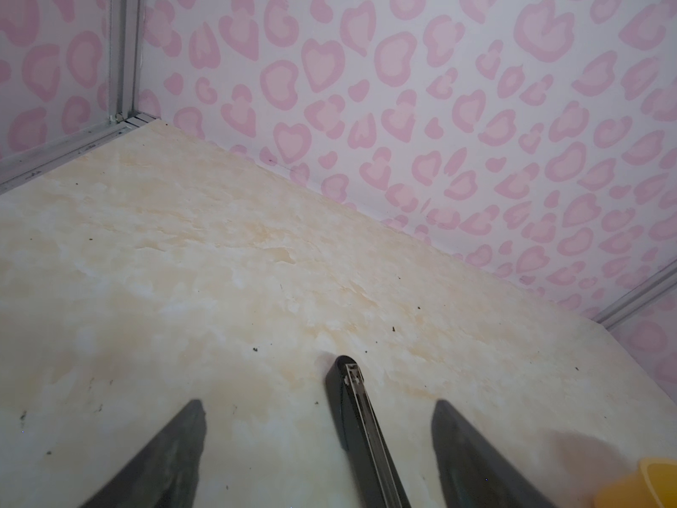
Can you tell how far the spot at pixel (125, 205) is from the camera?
approximately 30.0 cm
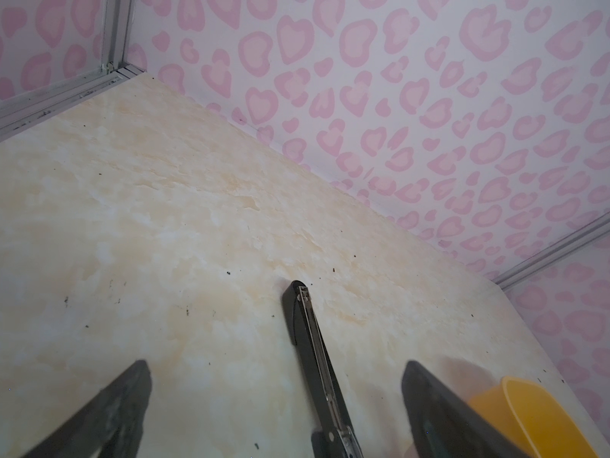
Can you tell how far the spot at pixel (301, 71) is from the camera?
approximately 52.7 cm
